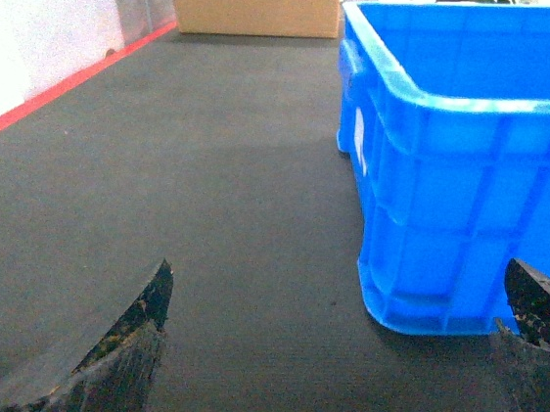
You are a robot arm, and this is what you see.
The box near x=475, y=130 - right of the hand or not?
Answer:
Yes
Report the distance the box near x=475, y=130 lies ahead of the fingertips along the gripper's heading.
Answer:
Approximately 98 millimetres.
